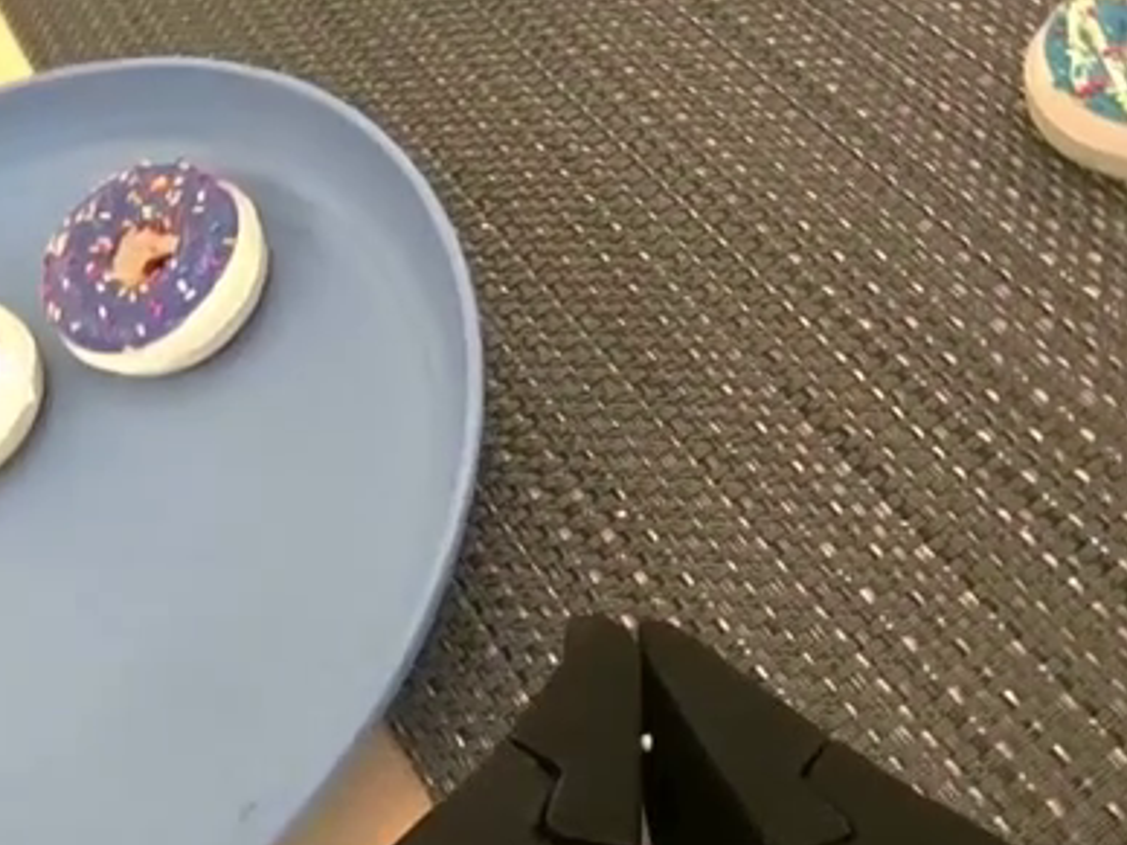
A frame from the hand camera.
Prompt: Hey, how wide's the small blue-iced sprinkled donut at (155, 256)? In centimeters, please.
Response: approx. 4.7 centimeters

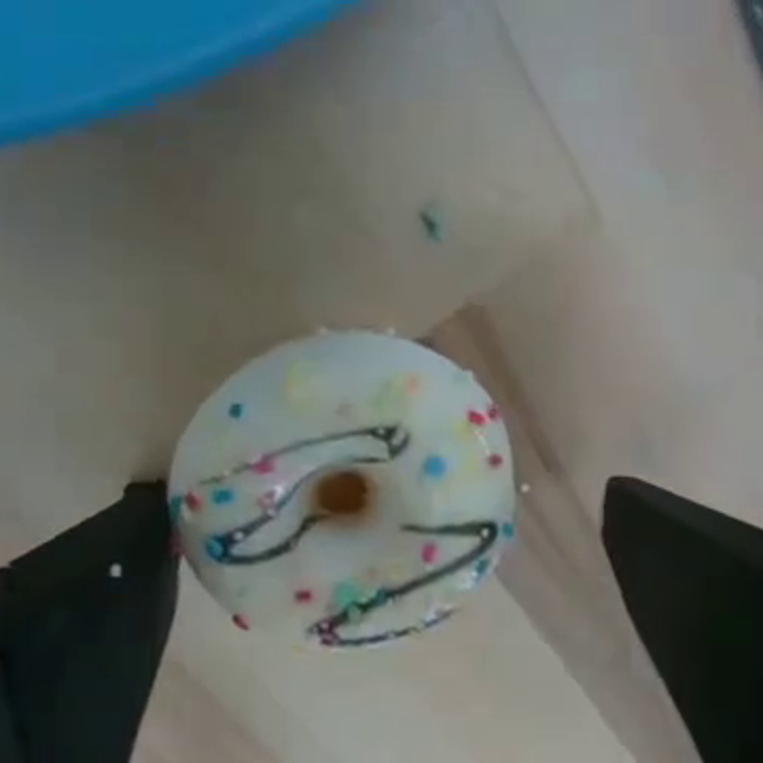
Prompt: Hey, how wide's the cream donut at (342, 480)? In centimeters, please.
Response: approx. 4.7 centimeters

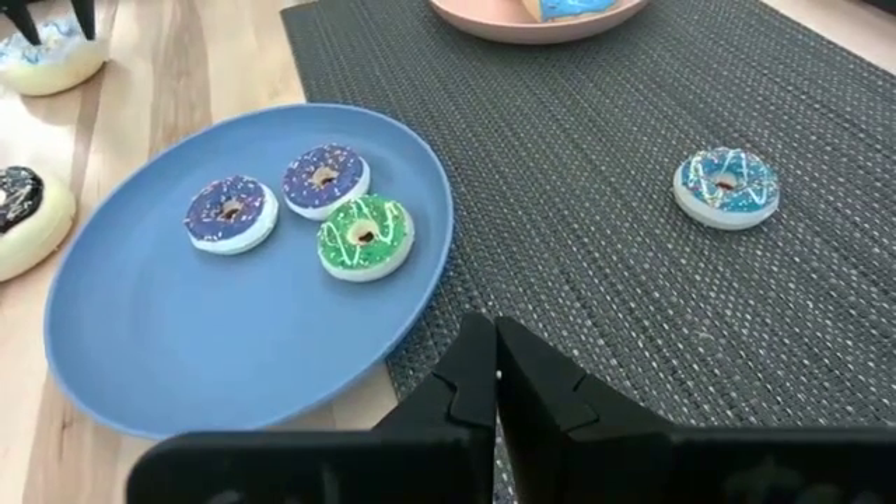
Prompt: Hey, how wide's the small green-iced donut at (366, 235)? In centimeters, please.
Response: approx. 4.8 centimeters

